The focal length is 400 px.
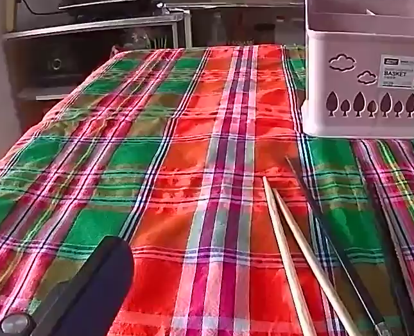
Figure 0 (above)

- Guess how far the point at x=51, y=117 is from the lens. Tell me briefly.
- Looks like 47.9cm.
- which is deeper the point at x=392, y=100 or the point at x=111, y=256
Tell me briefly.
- It would be the point at x=392, y=100.
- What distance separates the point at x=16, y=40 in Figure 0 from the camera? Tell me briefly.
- The point at x=16, y=40 in Figure 0 sits about 139.2cm away.
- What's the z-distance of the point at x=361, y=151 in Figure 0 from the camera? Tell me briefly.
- Roughly 35.5cm.
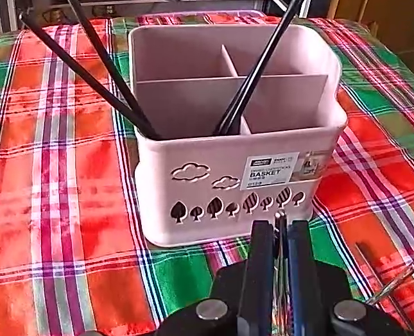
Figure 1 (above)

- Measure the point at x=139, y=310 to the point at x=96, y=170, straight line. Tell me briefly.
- Estimated: 14.1cm.
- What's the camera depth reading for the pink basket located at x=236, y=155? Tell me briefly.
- Maybe 25.9cm.
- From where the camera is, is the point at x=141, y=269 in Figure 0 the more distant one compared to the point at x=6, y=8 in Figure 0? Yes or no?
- No.
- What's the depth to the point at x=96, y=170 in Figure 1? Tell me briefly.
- Roughly 35.7cm from the viewpoint.
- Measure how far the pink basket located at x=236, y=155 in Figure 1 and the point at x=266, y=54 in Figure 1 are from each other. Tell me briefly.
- Straight line: 7.0cm.
